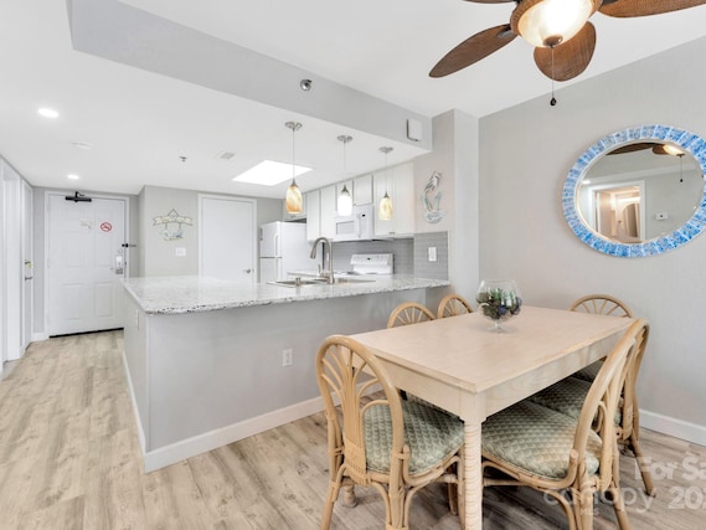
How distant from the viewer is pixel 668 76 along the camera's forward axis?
2062 mm

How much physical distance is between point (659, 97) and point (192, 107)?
2895mm

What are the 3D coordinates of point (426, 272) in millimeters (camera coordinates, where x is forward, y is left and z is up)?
(3290, -699, -69)

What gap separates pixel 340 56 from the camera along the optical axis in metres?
2.13

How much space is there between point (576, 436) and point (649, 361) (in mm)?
1618

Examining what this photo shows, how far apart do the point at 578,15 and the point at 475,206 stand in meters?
2.13

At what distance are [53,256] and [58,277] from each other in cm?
30

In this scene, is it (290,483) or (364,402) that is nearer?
(290,483)

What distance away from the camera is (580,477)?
1090 mm

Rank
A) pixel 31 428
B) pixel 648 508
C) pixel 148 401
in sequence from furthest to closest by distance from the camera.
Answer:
pixel 31 428 → pixel 148 401 → pixel 648 508

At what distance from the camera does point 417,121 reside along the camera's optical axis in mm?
2968

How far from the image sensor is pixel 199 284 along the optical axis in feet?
9.77

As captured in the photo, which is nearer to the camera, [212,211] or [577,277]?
[577,277]

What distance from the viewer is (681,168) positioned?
2024 millimetres

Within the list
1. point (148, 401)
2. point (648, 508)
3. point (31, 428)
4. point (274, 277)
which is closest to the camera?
point (648, 508)

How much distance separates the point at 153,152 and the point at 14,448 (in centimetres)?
235

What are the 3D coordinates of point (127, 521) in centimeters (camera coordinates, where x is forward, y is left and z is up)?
(153, 96, -109)

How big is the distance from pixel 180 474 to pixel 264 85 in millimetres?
2225

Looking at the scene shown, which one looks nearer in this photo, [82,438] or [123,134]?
[82,438]

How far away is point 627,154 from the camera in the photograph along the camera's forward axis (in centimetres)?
225

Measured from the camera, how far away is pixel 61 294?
5.01 m

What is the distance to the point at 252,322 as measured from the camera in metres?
2.25

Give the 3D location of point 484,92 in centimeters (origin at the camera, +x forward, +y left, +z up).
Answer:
(262, -100, 131)
